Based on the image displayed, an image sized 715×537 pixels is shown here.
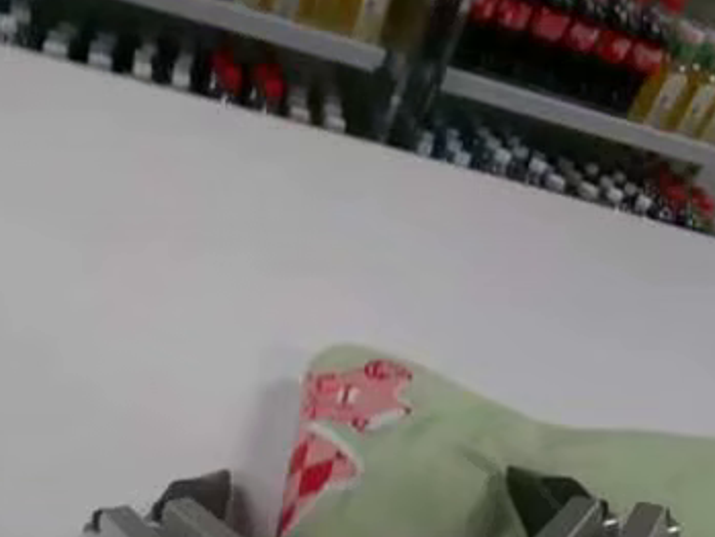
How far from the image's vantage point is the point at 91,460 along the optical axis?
22.8 cm

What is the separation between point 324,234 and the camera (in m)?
0.413

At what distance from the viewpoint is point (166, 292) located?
1.054ft

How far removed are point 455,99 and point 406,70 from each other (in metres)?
0.408

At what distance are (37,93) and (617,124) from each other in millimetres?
1167

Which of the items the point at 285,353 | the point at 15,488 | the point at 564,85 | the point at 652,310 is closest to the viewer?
the point at 15,488

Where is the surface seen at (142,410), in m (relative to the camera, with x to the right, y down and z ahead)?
(-0.083, 0.055, 0.254)

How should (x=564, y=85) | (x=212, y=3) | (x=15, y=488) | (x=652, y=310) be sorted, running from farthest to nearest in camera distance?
(x=564, y=85) → (x=212, y=3) → (x=652, y=310) → (x=15, y=488)

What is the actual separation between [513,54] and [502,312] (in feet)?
3.338

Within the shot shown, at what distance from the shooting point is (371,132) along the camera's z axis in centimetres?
125.5

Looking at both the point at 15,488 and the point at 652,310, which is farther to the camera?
the point at 652,310

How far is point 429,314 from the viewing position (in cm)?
37.7

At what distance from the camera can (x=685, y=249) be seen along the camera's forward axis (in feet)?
1.969

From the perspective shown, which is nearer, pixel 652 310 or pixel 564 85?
pixel 652 310

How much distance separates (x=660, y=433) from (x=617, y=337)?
93mm

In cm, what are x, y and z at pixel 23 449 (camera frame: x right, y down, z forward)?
(-11.5, 6.2, 22.2)

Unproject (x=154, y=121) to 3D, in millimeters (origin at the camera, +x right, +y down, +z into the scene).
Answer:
(-139, -99, 464)

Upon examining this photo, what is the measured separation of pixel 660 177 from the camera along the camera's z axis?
1576 mm

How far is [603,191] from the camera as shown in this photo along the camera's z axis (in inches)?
58.60

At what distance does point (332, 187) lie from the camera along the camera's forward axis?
467mm

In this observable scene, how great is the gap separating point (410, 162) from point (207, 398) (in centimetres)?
32.9

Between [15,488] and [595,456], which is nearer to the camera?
[15,488]

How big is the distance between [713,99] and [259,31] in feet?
2.994
